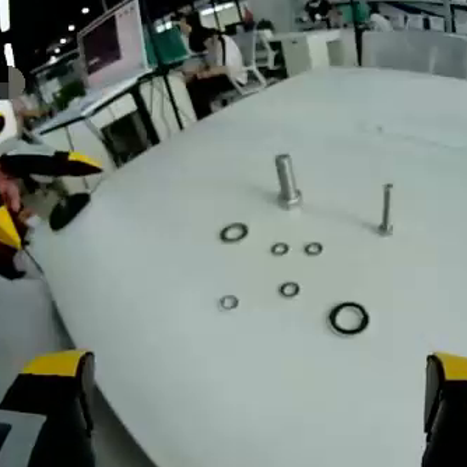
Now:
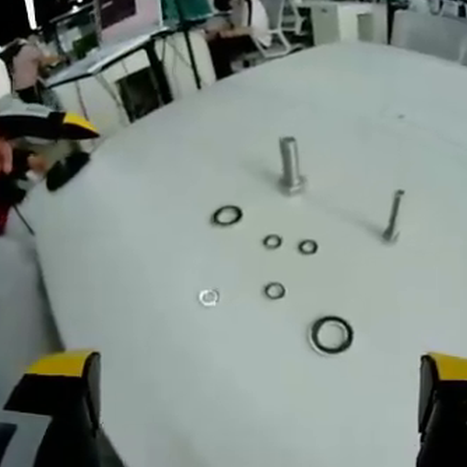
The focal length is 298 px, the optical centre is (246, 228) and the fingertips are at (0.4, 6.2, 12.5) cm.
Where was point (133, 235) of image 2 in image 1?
[144, 259]
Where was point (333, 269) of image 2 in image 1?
[340, 264]
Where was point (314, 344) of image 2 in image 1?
[333, 327]
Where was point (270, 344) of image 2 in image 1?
[291, 336]
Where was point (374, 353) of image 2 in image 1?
[387, 332]
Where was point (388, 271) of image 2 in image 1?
[388, 261]
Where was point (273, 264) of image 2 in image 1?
[283, 267]
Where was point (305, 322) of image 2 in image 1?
[322, 311]
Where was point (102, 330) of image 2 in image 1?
[122, 344]
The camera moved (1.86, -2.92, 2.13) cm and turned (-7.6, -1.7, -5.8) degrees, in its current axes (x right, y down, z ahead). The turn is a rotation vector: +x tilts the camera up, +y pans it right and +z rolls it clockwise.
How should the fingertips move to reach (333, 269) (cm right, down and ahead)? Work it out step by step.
Same point in image 1: (340, 264)
Lens distortion: small
Corrected for the turn = (340, 264) rotated by (7.6, 1.7, 5.8) degrees = (347, 234)
Disparity in y = 234 - 269 = -35 px
Pixels from centre = 234 - 228 = 6 px
Depth = (focal length * move down - pixels from centre * move ahead) / disparity = (298 * (-2.92) - 6 * 2.13) / (-35) = (-870.16 - 12.78) / (-35) = -882.94 / (-35) = 25.2 cm
Right of the camera ≈ 7.6 cm
Down from the camera ≈ 3.6 cm
From the fingertips = (right, down, depth) - fingertips = (7.6, 3.6, 25.2) - (0.4, 6.2, 12.5) = (7.2, -2.6, 12.7) cm
If I closed now, would that point be between the fingertips? no
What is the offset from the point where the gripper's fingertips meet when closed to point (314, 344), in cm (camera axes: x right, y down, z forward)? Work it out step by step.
Same point in image 1: (333, 327)
Lens distortion: noticeable, but triangulation still works here
Corrected for the turn = (333, 327) rotated by (7.6, 1.7, 5.8) degrees = (331, 294)
Disparity in y = 294 - 344 = -50 px
Pixels from centre = 294 - 228 = 66 px
Depth = (focal length * move down - pixels from centre * move ahead) / disparity = (298 * (-2.92) - 66 * 2.13) / (-50) = (-870.16 - 140.58) / (-50) = -1010.74 / (-50) = 20.2 cm
Right of the camera ≈ 5.0 cm
Down from the camera ≈ 8.5 cm
From the fingertips = (right, down, depth) - fingertips = (5.0, 8.5, 20.2) - (0.4, 6.2, 12.5) = (4.6, 2.3, 7.7) cm
If I closed now, would that point be between the fingertips? no
